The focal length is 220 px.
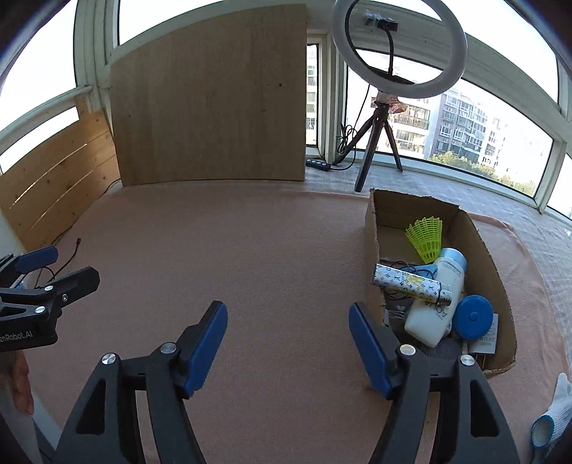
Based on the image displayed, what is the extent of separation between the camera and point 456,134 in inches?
16.89

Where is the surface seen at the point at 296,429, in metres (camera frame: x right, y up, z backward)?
(0.008, -0.163, -0.146)

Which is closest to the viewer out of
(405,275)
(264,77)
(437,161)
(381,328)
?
(381,328)

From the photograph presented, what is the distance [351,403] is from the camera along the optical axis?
6.36 inches

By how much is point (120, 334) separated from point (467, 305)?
16.06 inches

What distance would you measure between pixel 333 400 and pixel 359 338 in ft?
0.40

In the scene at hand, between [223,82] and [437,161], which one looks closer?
[223,82]

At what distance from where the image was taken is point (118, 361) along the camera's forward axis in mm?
59

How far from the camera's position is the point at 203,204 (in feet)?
1.33

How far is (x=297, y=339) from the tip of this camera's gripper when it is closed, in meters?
0.10

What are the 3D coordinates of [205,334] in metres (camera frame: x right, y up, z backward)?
(-0.034, -0.037, -0.083)

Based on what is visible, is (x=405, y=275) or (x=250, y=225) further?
(x=250, y=225)

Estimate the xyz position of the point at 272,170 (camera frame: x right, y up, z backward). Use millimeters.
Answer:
(-31, 163, -449)

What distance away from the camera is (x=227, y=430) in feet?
0.47

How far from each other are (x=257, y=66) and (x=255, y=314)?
1.450 feet

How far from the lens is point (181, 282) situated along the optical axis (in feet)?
0.89

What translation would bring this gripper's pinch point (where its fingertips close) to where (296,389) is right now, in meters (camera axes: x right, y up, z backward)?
(0.008, -0.097, -0.047)

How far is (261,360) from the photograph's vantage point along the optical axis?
199 millimetres

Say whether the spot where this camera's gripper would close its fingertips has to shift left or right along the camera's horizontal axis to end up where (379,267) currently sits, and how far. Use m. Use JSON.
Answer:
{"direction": "right", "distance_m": 0.080}

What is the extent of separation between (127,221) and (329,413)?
494 millimetres

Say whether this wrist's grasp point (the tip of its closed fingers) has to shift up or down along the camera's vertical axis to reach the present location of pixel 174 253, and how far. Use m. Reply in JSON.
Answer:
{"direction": "up", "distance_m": 0.026}

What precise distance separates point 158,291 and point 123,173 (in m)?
0.49

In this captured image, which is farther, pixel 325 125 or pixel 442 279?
pixel 325 125

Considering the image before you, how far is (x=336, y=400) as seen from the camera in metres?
0.17

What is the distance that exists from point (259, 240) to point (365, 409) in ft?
0.85

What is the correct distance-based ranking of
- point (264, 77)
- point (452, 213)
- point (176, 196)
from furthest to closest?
point (176, 196) > point (264, 77) > point (452, 213)

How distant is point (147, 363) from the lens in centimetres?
6.0
